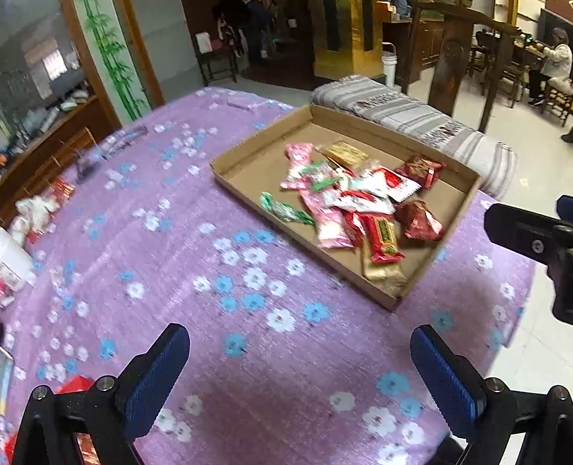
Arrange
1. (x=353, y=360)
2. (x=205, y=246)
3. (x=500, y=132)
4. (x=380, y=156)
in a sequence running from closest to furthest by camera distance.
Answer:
1. (x=353, y=360)
2. (x=205, y=246)
3. (x=380, y=156)
4. (x=500, y=132)

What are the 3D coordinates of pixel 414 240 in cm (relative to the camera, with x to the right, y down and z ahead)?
(13.6, 0.8, 26.6)

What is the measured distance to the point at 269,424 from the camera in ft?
0.601

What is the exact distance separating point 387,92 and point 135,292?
1.003 metres

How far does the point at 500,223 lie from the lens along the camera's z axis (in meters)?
0.094

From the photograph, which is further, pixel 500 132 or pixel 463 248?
pixel 500 132

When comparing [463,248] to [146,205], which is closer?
[463,248]

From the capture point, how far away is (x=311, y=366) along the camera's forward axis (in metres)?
0.213

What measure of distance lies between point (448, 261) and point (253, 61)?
3.506m

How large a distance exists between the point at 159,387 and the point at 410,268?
0.797 feet

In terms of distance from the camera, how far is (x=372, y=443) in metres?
0.155

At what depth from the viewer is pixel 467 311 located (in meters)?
0.208

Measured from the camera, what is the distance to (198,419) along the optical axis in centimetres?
19.1

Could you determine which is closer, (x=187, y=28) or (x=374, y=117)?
(x=374, y=117)

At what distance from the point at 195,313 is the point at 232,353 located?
0.063m

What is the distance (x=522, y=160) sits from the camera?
1.396 m

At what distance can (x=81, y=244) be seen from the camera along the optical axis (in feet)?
1.204

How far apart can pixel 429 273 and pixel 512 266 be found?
110 millimetres

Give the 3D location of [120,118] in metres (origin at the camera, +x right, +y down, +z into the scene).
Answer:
(-0.873, -0.608, 1.141)

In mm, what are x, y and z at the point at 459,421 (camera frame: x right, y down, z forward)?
(53, 58, 55)

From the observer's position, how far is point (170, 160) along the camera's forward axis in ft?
1.564

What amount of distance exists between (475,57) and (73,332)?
4342 mm

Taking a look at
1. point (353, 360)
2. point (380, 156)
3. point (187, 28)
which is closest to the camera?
point (353, 360)
